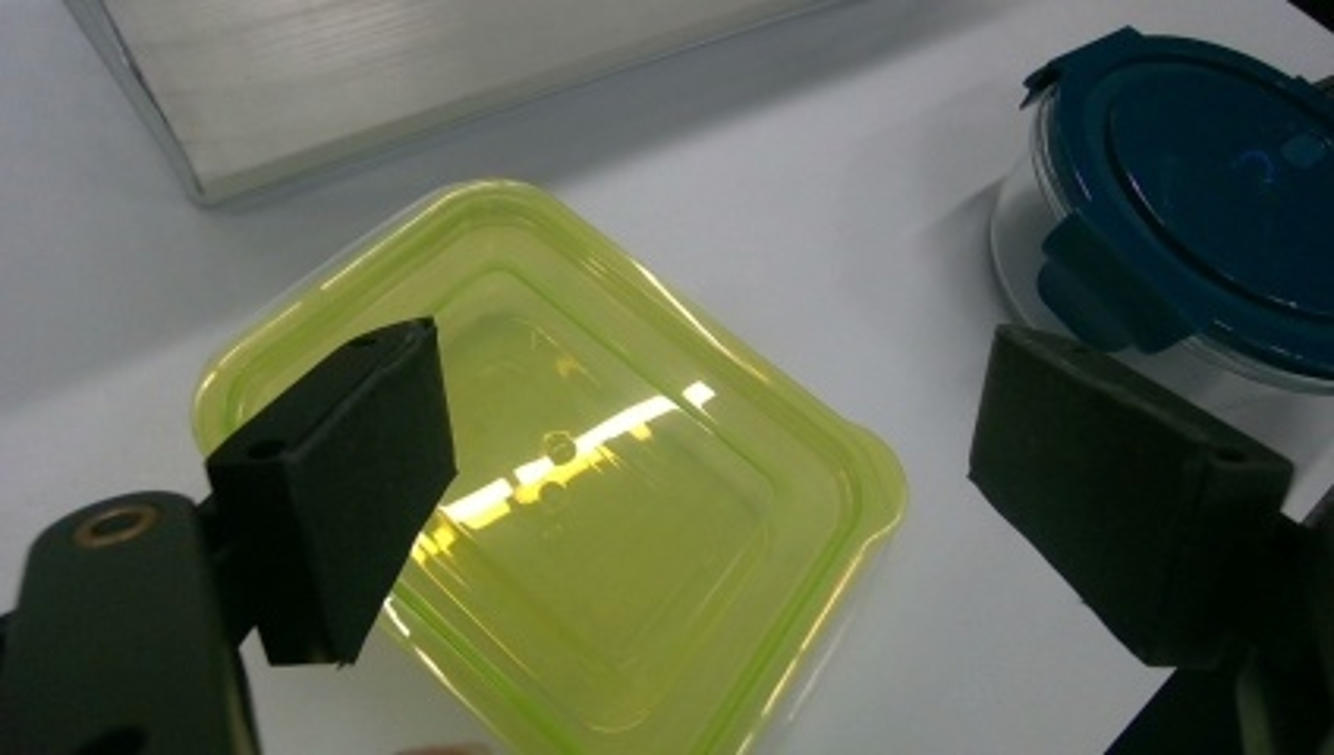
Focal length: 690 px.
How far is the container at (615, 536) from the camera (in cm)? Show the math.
True span ~ 14.6 cm
Edges: (406, 653), (674, 292)
Span in the image = sqrt((674 - 406)**2 + (653 - 292)**2) = 450 px
Distance = focal length * true span / span in the image = 690 * 14.6 / 450 = 22.4 cm
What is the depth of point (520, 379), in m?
0.226
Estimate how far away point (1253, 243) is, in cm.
21.8
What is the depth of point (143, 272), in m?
0.218
